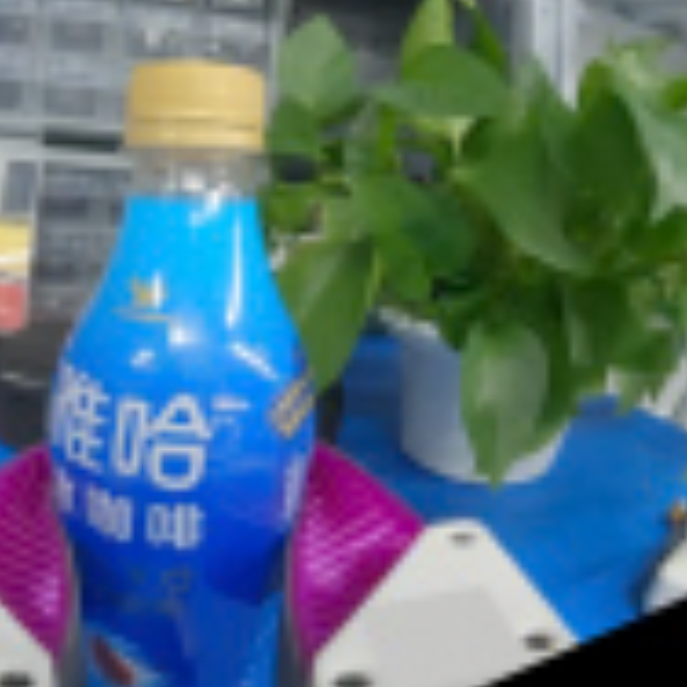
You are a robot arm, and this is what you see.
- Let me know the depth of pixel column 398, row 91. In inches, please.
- 12.3 in
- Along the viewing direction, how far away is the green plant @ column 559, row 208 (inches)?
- 10.1 in
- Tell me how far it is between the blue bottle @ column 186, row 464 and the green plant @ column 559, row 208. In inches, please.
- 8.2 in
